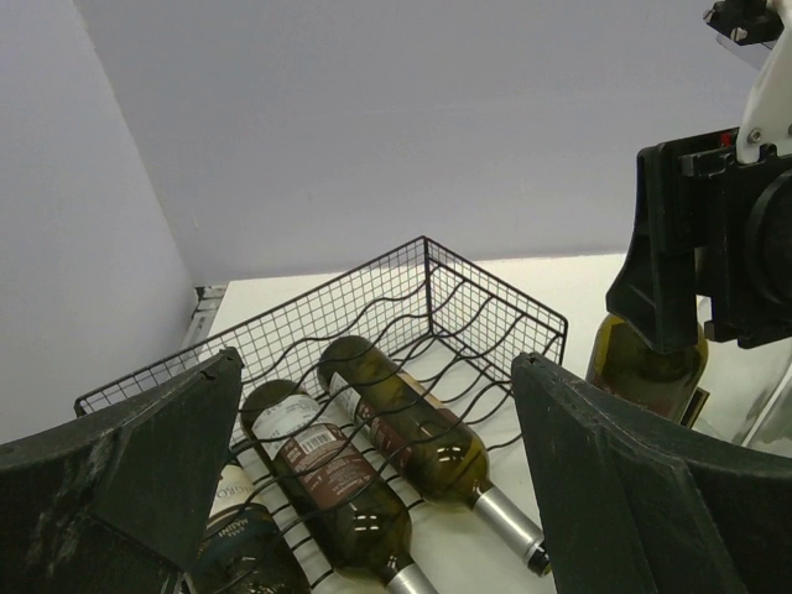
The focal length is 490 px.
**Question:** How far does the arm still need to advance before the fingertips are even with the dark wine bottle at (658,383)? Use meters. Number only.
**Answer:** 0.085

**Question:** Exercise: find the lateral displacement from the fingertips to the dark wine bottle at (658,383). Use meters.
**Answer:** right by 0.181

